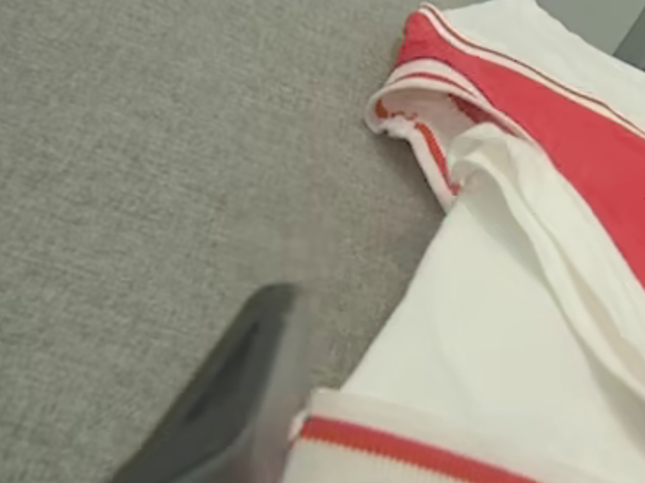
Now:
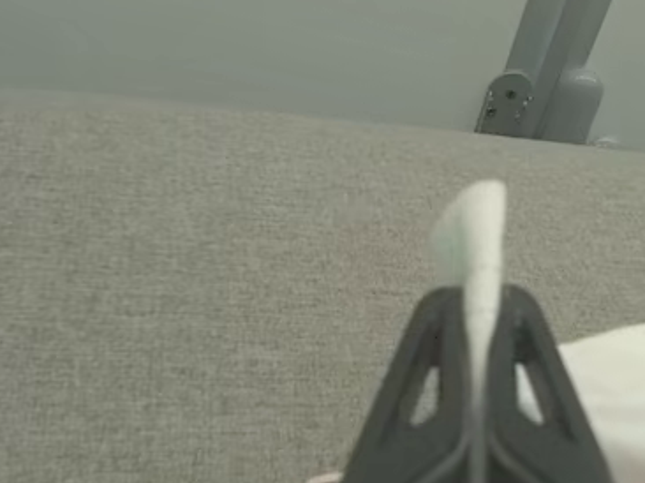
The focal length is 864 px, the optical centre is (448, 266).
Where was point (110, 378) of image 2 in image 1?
[285, 55]
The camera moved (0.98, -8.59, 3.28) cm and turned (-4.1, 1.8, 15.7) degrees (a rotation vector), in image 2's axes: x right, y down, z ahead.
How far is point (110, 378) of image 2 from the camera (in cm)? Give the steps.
In image 1: (285, 55)
Lens distortion: small
Without the rotation = (285, 55) rotated by (4.1, -1.8, -15.7) degrees = (193, 45)
Parallax in y = 45 - 378 = -333 px
Pixels from centre = 45 - 266 = -221 px
Depth = (focal length · move down - pixels from centre · move ahead) / parallax = (864 · (-8.59) - (-221) · 3.28) / (-333) = (-7421.76 - (-724.88)) / (-333) = -6696.88 / (-333) = 20.1 cm
